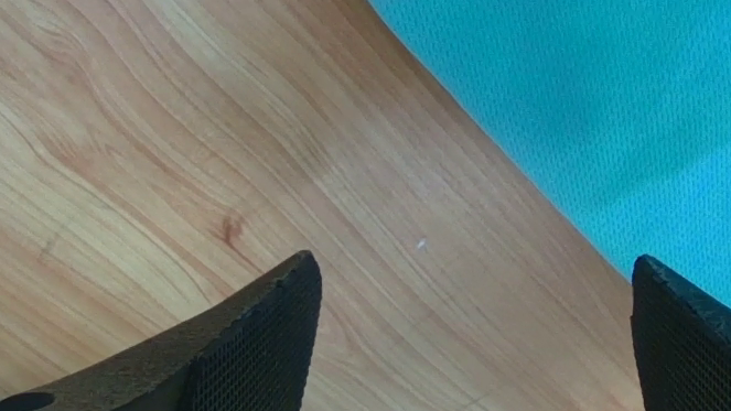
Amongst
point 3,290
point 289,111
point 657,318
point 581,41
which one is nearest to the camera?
point 657,318

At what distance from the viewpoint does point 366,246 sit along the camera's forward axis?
18.2cm

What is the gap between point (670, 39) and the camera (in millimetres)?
139

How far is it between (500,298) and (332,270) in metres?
0.045

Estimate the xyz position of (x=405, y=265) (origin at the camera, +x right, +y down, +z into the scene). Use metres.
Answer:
(0.011, 0.015, 0.185)

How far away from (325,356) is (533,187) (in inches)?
2.98

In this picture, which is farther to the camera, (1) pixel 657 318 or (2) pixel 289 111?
(2) pixel 289 111

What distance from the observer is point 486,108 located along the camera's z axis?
0.152m

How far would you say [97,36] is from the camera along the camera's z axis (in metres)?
0.155

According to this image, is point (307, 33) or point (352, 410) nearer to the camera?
point (307, 33)

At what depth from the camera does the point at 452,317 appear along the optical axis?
194 mm

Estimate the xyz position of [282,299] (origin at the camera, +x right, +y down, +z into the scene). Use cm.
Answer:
(-1.3, 1.6, 12.4)

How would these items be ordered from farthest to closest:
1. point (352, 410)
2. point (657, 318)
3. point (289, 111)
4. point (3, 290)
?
1. point (352, 410)
2. point (3, 290)
3. point (289, 111)
4. point (657, 318)

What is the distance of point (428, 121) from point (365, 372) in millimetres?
81

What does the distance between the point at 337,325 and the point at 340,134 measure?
0.058 meters

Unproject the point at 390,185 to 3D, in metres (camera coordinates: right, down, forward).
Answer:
(0.007, -0.005, 0.172)

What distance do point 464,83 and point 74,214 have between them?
0.318 ft

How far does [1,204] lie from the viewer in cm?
17.8

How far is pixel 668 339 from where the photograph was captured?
113mm

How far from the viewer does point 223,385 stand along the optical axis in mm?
98

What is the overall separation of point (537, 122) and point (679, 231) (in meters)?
0.045

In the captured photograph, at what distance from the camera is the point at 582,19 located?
0.140 metres

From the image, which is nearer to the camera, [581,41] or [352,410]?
[581,41]
